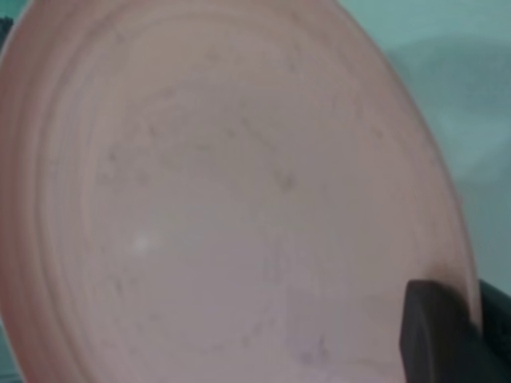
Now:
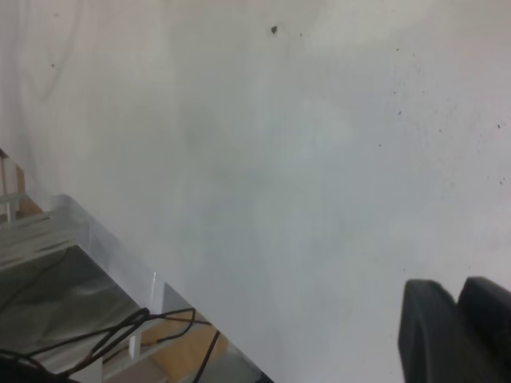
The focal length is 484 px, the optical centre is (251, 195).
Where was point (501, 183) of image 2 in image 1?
out of view
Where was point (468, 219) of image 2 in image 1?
out of view
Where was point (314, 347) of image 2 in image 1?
out of view
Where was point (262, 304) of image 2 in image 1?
out of view
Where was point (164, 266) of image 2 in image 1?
out of view
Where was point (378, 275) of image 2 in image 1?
out of view
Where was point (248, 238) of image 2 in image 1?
out of view
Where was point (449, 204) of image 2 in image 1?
out of view
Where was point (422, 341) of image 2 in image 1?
on the gripper
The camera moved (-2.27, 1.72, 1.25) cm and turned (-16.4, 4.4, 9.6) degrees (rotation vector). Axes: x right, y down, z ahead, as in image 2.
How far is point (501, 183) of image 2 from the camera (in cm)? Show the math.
Same point in image 1: out of view, so can't triangulate
Depth ≈ 20.8 cm
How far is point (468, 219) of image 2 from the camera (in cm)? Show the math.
Same point in image 1: out of view, so can't triangulate
Depth ≈ 22.2 cm
